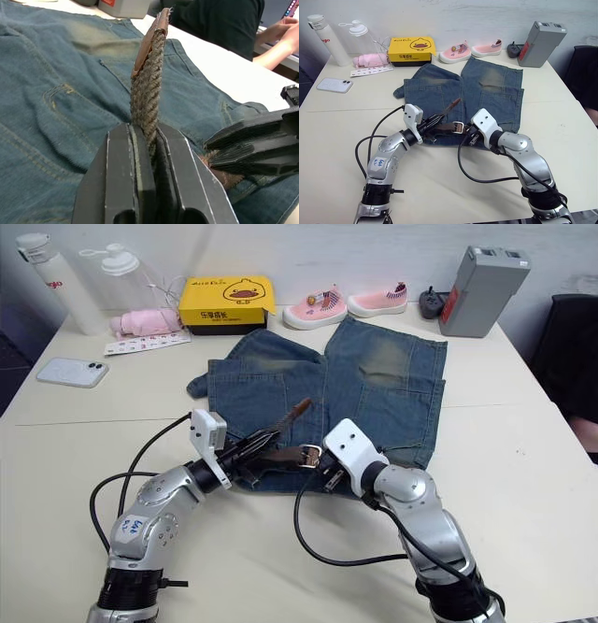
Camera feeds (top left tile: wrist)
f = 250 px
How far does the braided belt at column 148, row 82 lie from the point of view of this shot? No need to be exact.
The z-distance from the camera to the braided belt at column 148, row 82 is 93 millimeters.
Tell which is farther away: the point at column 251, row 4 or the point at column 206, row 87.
From the camera's viewpoint, the farther of the point at column 251, row 4 and the point at column 206, row 87 is the point at column 251, row 4.
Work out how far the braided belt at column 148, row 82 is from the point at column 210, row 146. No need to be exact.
The segment joining the braided belt at column 148, row 82 and the point at column 210, row 146 has a length of 108 millimeters.
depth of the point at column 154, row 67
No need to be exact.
Measured from the camera, the point at column 154, row 67 is 93 millimeters away.
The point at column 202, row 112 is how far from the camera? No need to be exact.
Along the camera's viewing axis, the point at column 202, row 112 is 322 millimeters out.
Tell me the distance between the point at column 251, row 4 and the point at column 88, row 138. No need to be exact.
The estimated distance from the point at column 88, row 138 to the point at column 251, row 4 is 885 millimeters.
